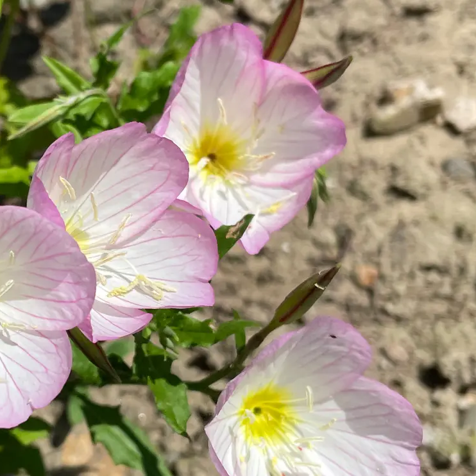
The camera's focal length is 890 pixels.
If I'm looking through this camera, how far away is the point at x=410, y=182 (mm)?
315

the camera and the serrated leaf @ x=118, y=436 more than 500 mm apart?
No.

Which has the larger depth value, the point at x=442, y=251 or the point at x=301, y=377?
point at x=442, y=251

Estimate how far from the lens the point at x=340, y=238 is. I need it in mm.
313

How far would I have to move to get from the serrated leaf @ x=118, y=436 to the point at x=340, y=238 in a straight line (mm)?
122

Compute the norm of the vector from the point at x=442, y=251 to the point at x=410, y=182. I need it in mm.
28

